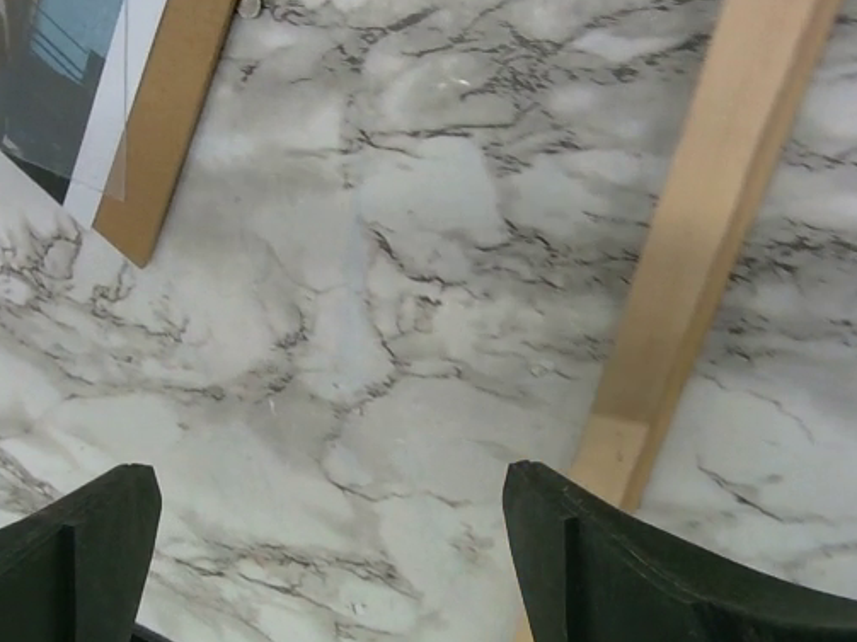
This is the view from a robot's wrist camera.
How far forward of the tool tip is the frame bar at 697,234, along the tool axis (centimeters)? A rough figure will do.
Approx. 3 cm.
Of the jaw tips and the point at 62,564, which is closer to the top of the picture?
The jaw tips.
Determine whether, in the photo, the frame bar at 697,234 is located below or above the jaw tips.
Above.
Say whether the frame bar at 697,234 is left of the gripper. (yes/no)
no
